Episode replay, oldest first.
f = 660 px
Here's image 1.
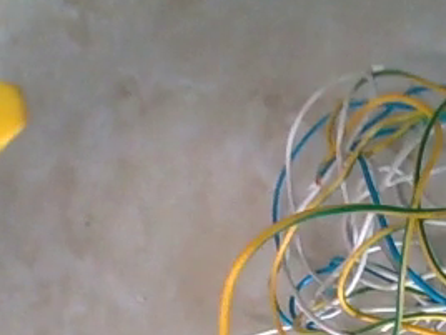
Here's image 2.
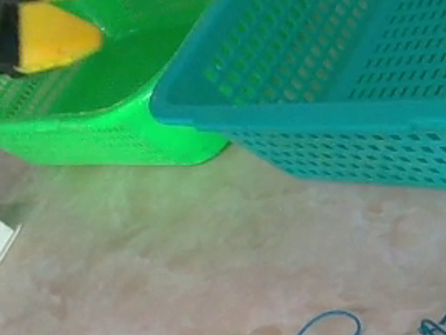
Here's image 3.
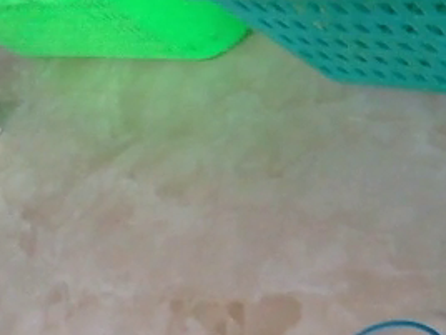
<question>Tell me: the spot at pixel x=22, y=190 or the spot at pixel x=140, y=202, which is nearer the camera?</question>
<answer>The spot at pixel x=140, y=202</answer>
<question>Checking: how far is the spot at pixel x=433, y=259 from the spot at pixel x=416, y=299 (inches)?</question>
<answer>0.6 inches</answer>
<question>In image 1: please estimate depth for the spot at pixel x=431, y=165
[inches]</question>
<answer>7.8 inches</answer>
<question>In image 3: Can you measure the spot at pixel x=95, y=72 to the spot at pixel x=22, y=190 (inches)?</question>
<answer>4.0 inches</answer>
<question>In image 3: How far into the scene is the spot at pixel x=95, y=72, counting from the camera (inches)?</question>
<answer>19.8 inches</answer>
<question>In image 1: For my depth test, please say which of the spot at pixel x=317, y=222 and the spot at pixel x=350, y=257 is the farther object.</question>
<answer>The spot at pixel x=317, y=222</answer>
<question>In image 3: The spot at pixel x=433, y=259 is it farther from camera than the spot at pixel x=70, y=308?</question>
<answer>No</answer>
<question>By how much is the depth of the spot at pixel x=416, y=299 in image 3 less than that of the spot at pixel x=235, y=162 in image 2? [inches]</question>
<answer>11.3 inches</answer>
